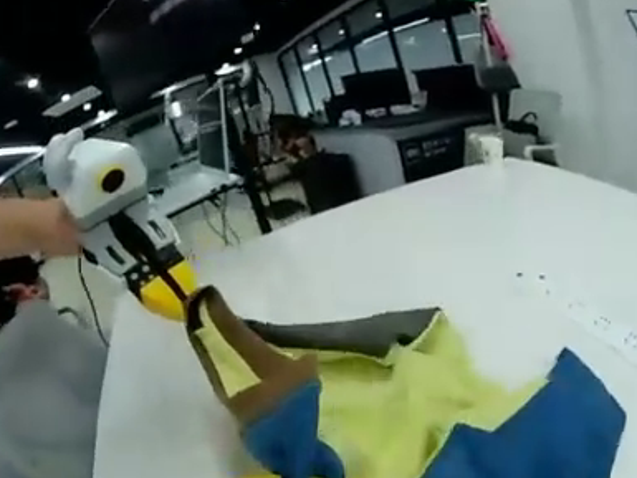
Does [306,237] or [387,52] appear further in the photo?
[387,52]

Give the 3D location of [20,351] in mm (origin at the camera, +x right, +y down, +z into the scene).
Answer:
(-402, 127, 328)

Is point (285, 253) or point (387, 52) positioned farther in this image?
point (387, 52)

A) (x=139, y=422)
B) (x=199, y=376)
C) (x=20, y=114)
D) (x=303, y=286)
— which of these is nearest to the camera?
(x=139, y=422)

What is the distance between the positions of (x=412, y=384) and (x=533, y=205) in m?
0.55

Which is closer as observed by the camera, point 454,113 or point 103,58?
point 103,58

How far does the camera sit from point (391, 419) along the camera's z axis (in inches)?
9.86

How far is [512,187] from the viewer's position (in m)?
0.75

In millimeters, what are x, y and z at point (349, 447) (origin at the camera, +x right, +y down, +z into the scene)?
(27, 156, 231)

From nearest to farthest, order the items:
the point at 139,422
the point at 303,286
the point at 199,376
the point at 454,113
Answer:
the point at 139,422
the point at 199,376
the point at 303,286
the point at 454,113

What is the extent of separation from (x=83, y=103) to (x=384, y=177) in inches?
202.50

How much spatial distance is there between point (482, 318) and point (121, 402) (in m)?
0.46

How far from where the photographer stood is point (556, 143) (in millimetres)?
1774

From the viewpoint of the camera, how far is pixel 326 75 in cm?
566.4

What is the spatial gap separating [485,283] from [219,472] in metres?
0.39

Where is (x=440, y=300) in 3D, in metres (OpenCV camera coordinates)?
(0.155, 0.071, 0.418)

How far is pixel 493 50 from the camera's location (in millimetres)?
2067

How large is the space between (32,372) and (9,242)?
0.19 m

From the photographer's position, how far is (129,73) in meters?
0.82

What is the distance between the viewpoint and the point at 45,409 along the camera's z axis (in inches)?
11.60

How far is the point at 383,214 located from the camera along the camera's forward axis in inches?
29.02

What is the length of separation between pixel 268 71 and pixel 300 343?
22.215ft

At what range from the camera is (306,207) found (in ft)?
11.18
